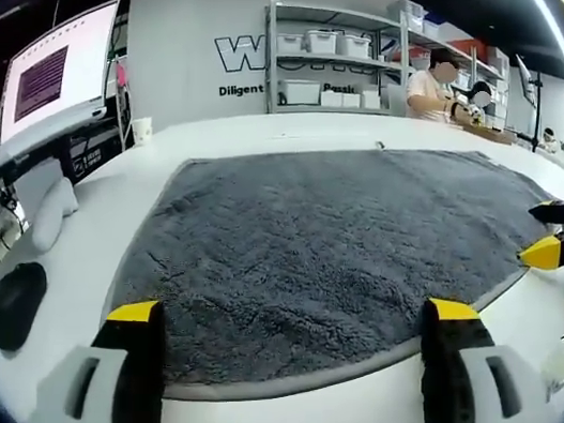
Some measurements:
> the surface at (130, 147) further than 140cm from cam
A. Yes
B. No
A
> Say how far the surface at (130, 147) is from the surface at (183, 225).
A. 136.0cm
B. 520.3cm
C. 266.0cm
C
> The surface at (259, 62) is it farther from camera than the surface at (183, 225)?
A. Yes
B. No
A
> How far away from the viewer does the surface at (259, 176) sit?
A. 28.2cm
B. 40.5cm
A
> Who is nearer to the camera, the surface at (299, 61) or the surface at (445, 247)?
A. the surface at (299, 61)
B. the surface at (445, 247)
B
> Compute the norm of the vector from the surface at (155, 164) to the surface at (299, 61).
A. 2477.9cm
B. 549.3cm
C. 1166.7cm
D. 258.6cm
D
